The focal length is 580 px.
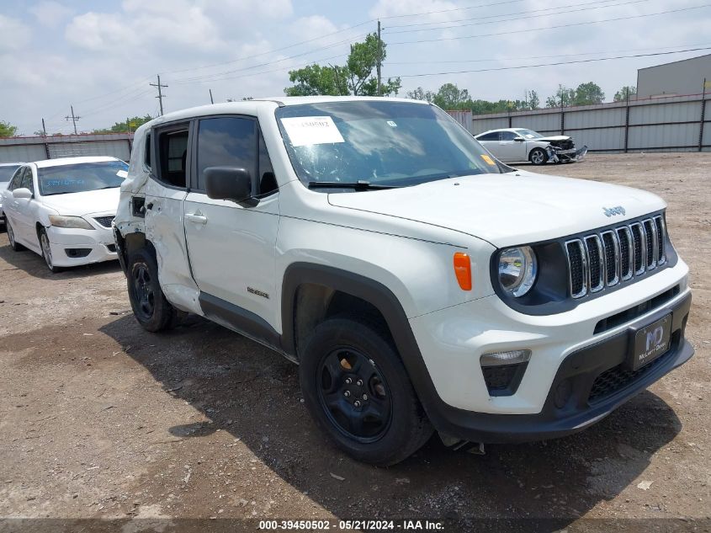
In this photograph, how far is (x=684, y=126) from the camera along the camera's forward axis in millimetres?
28453

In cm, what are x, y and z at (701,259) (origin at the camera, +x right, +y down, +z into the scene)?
(406, -8, 683)

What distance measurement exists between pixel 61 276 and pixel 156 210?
182 inches

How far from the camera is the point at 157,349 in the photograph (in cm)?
516

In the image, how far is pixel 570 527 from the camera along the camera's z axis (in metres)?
2.58

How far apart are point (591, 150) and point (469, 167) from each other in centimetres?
3088

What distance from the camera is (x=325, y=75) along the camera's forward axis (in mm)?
62594

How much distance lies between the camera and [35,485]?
319 centimetres

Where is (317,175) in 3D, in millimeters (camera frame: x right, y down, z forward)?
(-218, -522, 3344)

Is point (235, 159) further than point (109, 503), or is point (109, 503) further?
point (235, 159)

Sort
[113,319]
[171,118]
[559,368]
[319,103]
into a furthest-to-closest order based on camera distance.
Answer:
[113,319] → [171,118] → [319,103] → [559,368]

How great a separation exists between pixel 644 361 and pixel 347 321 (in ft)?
4.65

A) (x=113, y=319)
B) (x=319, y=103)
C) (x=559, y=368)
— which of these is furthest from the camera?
(x=113, y=319)

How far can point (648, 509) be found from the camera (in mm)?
2668

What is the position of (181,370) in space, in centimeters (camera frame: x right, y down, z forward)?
(-139, 83, 465)

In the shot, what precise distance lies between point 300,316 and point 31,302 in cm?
518

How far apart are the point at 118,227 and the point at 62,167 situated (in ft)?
16.2

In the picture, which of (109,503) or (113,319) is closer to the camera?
(109,503)

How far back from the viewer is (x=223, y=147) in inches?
158

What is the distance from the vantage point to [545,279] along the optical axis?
2527 mm

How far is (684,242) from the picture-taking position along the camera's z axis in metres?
7.72

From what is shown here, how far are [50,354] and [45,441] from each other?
1.79 metres

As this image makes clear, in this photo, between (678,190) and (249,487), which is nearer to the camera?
(249,487)
